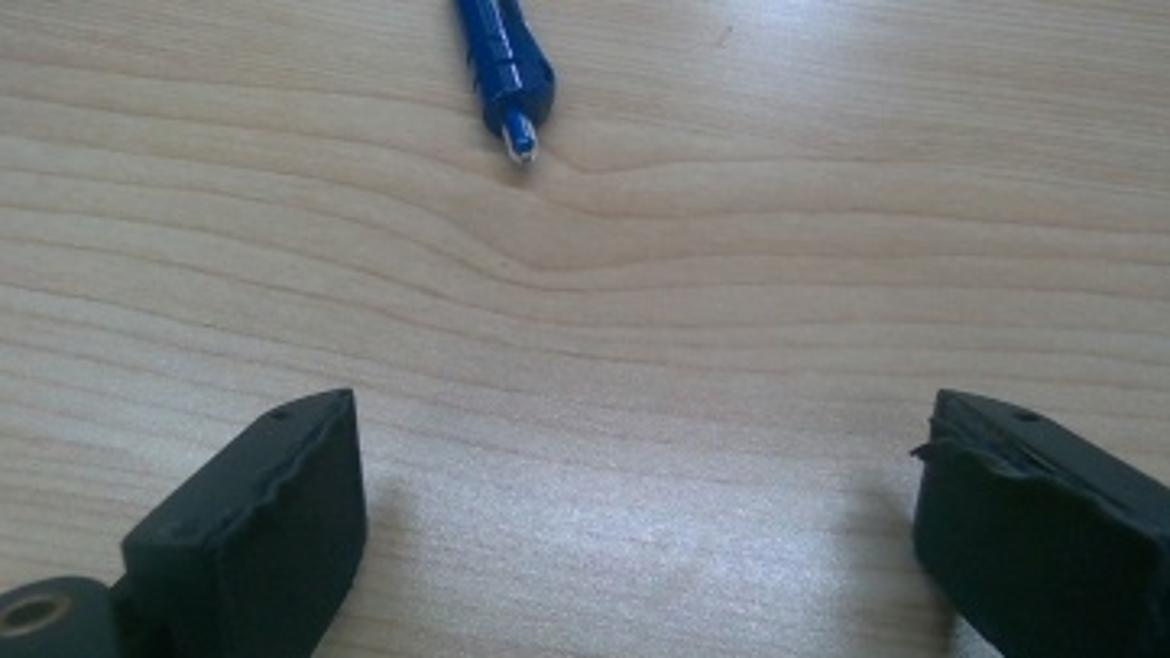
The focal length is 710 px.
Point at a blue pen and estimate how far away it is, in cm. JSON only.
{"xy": [516, 79], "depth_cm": 13.7}
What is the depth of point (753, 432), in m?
0.112
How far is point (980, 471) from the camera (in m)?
0.076
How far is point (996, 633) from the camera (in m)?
0.076
